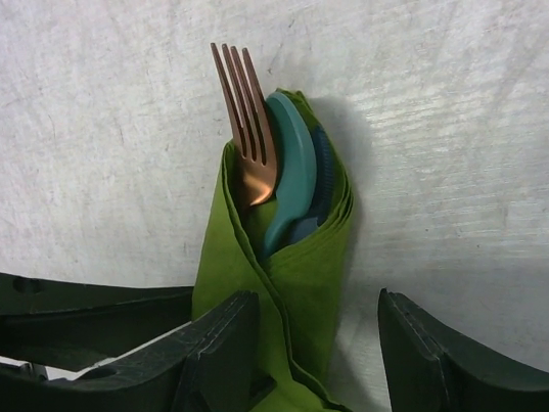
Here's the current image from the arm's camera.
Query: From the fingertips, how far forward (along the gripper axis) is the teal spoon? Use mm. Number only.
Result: 26
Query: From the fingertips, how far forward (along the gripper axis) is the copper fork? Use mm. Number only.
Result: 47
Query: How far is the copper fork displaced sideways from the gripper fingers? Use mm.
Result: 22 to the left
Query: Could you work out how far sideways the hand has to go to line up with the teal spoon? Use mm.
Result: 6 to the left
